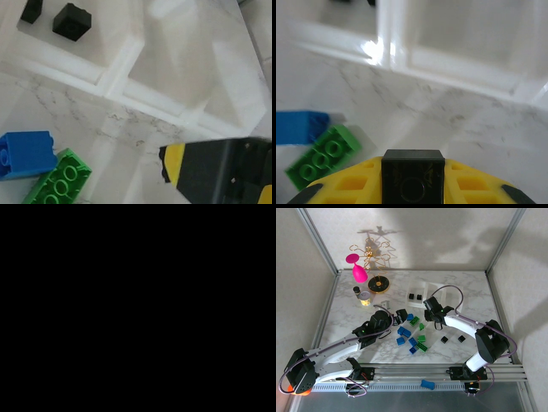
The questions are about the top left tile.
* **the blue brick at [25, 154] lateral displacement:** 5.4 cm left
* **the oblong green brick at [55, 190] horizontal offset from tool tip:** 3.2 cm left
